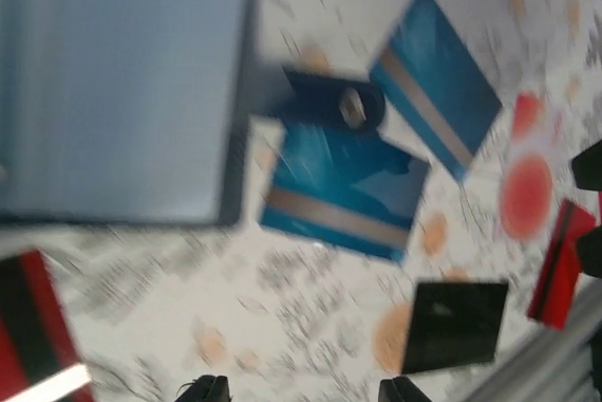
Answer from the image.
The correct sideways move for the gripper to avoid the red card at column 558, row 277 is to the left.
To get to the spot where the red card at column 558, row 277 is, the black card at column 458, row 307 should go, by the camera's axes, 0.088 m to the right, 0.012 m up and 0.054 m forward.
